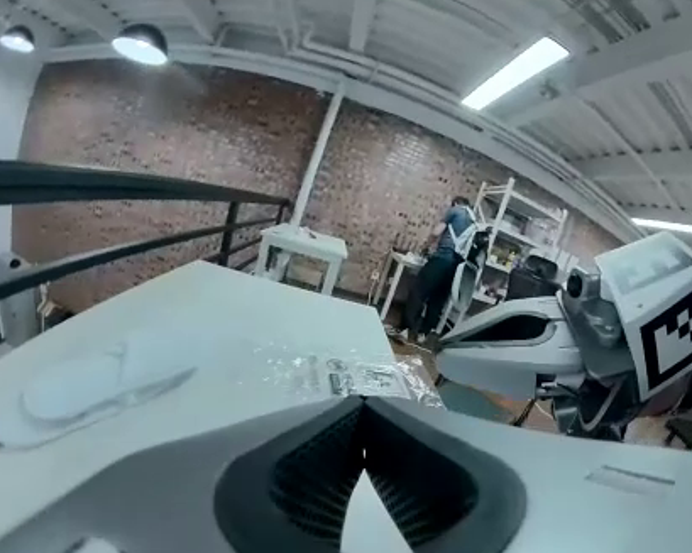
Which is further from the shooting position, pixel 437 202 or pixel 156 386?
pixel 437 202

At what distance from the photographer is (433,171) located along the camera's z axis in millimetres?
2782

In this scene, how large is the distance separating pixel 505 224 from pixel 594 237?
2.287 metres

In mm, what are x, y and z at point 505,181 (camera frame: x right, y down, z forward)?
(2020, -1217, 2799)

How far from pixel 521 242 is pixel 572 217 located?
1.398 metres

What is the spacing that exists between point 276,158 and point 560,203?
12.615 ft

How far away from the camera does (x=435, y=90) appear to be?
6.901 ft

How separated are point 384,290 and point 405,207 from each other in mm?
1037

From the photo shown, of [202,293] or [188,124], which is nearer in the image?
[202,293]

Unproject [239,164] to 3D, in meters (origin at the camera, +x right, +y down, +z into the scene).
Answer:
(-1.267, -1.313, 2.768)

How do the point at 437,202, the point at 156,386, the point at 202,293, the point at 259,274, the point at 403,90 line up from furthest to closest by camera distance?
the point at 437,202, the point at 403,90, the point at 259,274, the point at 202,293, the point at 156,386

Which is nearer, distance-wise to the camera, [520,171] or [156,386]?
[156,386]

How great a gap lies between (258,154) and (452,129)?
2305mm

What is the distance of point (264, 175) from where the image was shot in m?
2.811

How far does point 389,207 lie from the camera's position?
2.895 meters

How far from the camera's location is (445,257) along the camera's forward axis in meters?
2.087

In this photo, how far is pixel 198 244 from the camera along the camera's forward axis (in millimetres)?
2984

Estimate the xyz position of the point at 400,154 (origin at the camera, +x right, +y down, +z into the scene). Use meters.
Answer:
(0.618, -1.419, 2.744)

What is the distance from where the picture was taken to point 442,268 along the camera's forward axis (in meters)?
2.101

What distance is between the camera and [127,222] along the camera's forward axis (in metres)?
2.838

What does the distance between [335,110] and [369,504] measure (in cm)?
310.3

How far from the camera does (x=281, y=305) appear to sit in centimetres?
62.5

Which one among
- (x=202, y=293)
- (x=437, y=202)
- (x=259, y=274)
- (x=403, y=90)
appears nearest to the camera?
(x=202, y=293)
